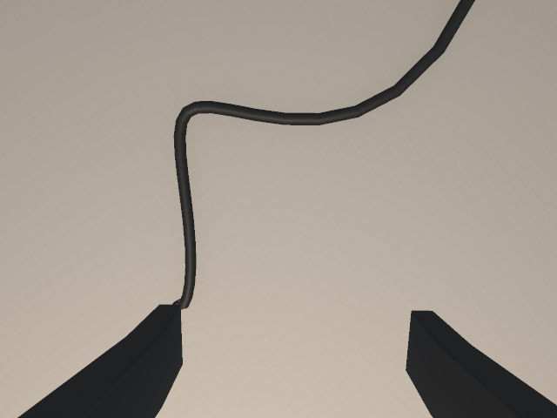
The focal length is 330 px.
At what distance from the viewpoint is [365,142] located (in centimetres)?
19.7

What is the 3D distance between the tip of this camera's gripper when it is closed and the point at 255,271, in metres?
0.105

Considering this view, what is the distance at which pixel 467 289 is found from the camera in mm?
212

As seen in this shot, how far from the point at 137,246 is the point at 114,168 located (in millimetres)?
51

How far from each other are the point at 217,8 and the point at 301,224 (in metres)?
0.134

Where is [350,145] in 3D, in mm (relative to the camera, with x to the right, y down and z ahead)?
(43, -38, 197)

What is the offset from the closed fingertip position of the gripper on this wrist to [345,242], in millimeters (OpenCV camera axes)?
(37, -22, 98)

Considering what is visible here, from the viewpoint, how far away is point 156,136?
0.199 metres

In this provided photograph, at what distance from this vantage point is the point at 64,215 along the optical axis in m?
0.209

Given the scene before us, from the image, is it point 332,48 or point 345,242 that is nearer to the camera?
point 332,48

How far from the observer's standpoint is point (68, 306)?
221mm

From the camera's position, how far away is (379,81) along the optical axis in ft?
0.623

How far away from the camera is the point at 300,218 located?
206 mm

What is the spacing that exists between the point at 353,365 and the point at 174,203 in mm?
161

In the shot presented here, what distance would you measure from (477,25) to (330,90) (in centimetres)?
8.8

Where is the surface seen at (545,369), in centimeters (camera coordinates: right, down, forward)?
(18.0, 10.8, 22.2)

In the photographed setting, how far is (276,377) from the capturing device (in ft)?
0.745

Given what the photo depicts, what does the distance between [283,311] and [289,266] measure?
0.105 feet

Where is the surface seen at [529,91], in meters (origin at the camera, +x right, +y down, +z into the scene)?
(0.145, -0.067, 0.189)

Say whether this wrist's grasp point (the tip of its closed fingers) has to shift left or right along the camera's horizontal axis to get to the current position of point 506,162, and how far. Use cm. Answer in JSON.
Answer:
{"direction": "right", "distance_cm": 13.1}

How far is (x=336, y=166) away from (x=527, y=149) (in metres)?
0.114

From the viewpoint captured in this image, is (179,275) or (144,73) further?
(179,275)

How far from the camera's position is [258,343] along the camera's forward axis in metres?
0.223
